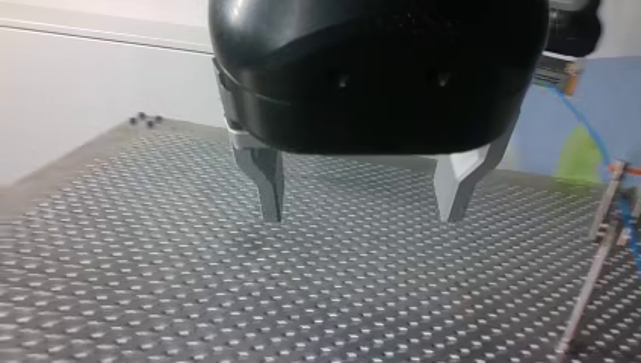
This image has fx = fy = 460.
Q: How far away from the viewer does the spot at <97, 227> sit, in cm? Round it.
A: 48
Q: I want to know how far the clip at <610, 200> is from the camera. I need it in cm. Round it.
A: 32
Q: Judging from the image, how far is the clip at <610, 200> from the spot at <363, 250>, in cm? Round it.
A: 24
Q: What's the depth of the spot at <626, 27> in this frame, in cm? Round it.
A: 77
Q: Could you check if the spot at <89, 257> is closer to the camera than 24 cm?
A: no
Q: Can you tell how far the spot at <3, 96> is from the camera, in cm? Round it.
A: 131
